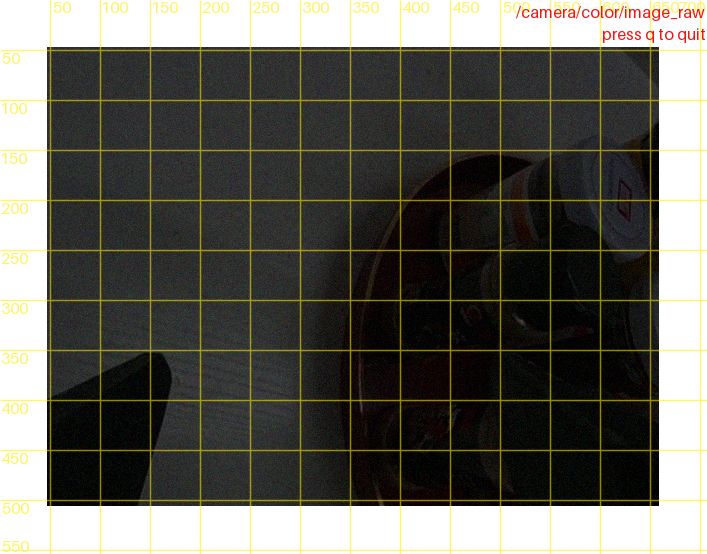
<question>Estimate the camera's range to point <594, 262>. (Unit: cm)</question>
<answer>20.9 cm</answer>
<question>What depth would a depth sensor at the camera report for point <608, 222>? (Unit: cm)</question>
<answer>24.7 cm</answer>
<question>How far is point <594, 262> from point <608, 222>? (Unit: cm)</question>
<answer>4.8 cm</answer>
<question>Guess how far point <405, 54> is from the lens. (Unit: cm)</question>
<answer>35.2 cm</answer>
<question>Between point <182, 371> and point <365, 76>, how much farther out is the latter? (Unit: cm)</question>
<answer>10.9 cm</answer>
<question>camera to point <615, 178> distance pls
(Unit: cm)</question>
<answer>26.2 cm</answer>
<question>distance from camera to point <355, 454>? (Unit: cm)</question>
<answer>23.9 cm</answer>
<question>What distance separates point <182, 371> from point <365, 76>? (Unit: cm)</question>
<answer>20.2 cm</answer>
